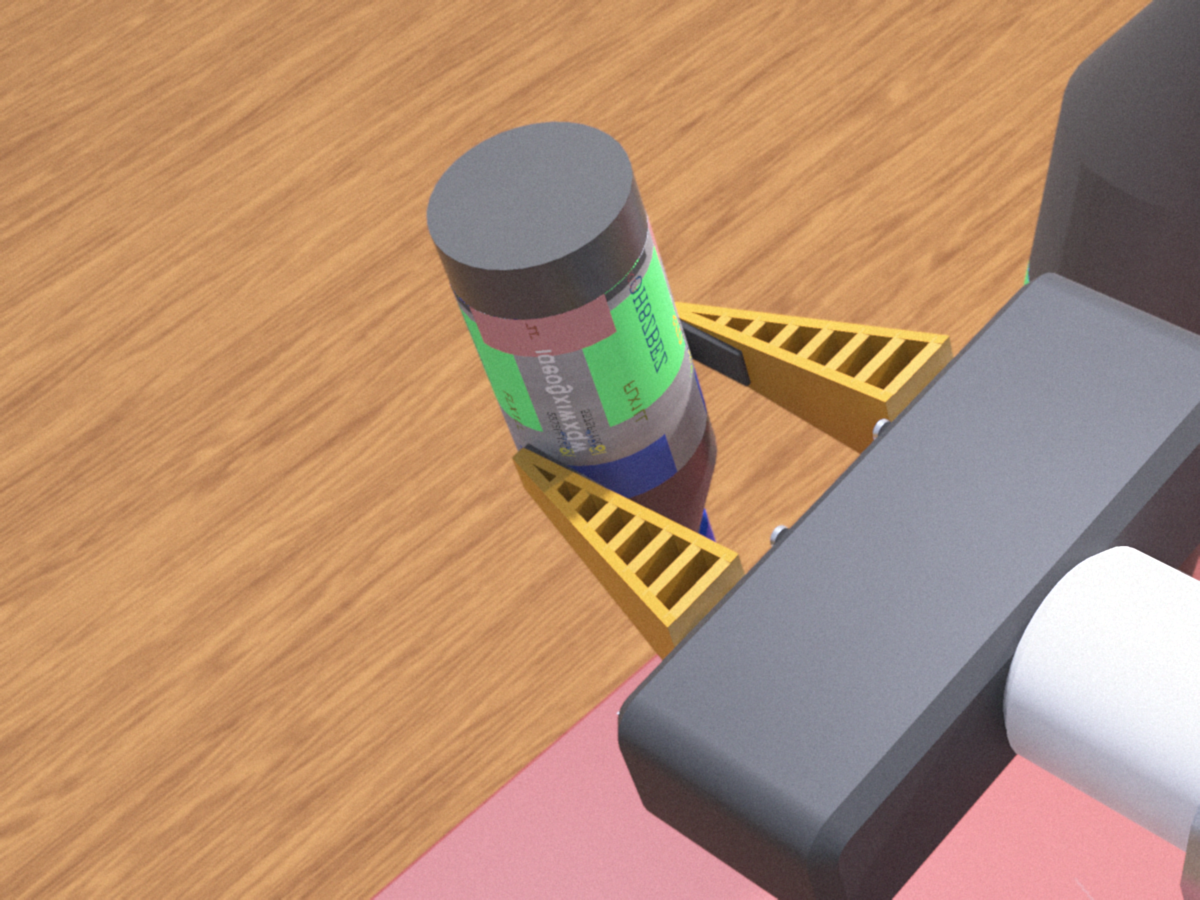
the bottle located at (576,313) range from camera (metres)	0.5
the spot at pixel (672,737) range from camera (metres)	0.5
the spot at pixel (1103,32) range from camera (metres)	2.3
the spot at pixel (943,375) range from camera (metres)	0.5
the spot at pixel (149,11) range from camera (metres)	2.3
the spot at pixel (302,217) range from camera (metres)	2.1
